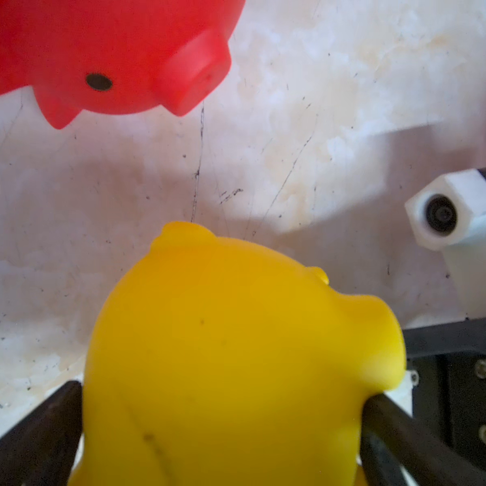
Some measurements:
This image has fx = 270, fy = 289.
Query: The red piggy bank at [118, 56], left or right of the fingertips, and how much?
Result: Left: 27 mm.
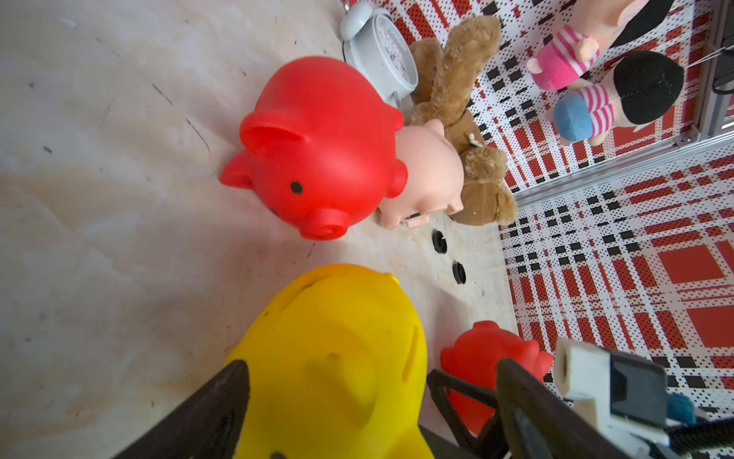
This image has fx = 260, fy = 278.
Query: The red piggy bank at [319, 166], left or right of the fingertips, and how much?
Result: Left: 29 mm.
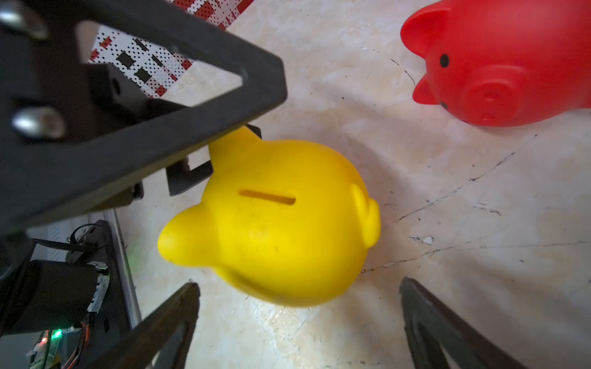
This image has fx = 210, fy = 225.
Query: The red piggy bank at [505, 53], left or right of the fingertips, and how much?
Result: Right: 112 mm.
